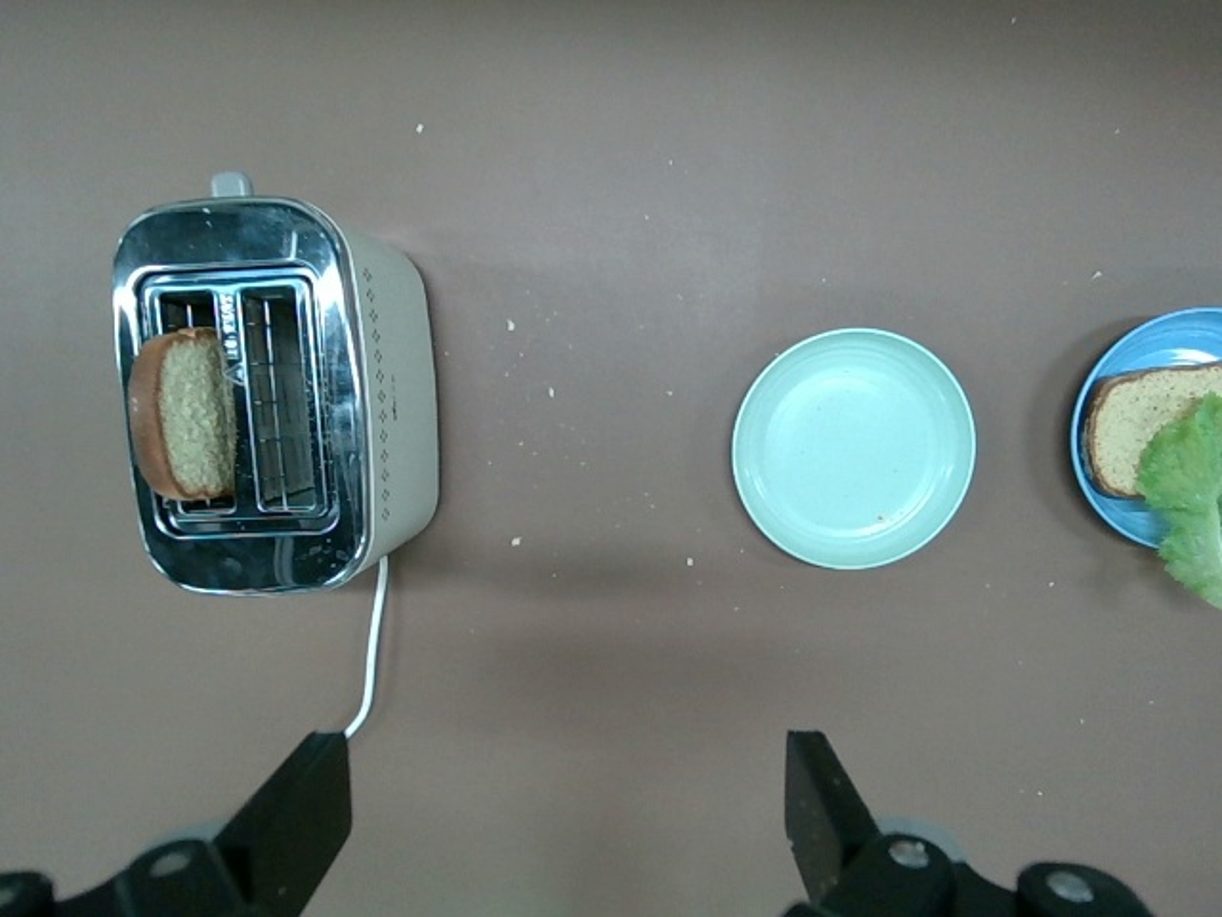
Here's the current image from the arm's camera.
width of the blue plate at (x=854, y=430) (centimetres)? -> 19.9 cm
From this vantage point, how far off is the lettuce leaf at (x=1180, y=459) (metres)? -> 0.572 m
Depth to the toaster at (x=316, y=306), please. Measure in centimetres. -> 44.8 cm
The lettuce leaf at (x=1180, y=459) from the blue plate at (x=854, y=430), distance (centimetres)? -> 24.7 cm
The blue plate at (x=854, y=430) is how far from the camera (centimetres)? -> 62.0 cm
